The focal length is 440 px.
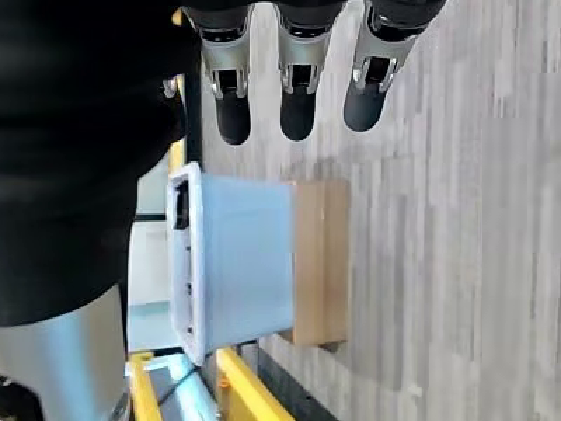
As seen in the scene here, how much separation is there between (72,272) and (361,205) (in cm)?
107.0

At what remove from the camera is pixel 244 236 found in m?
1.058

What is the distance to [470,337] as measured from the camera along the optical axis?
0.824 metres

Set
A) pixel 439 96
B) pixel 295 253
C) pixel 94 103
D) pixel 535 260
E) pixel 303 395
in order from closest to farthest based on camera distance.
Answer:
pixel 94 103, pixel 535 260, pixel 439 96, pixel 295 253, pixel 303 395

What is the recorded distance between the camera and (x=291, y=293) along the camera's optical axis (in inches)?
44.09

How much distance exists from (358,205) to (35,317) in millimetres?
1076

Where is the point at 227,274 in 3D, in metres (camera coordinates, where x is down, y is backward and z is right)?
(0.150, -1.038, -0.123)

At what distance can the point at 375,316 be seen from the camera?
1072mm

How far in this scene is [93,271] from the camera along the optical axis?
0.070 m

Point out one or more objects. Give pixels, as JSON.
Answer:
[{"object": "box", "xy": [233, 263]}]

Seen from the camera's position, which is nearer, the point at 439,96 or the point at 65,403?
the point at 65,403

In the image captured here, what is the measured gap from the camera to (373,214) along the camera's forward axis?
1.063 metres

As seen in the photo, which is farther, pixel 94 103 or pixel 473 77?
pixel 473 77

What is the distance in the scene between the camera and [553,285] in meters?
0.682

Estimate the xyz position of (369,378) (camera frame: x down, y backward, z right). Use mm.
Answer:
(417, -1107, 222)

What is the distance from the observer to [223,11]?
0.364 ft

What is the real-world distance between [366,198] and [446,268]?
285 mm

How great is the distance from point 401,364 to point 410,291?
0.172m
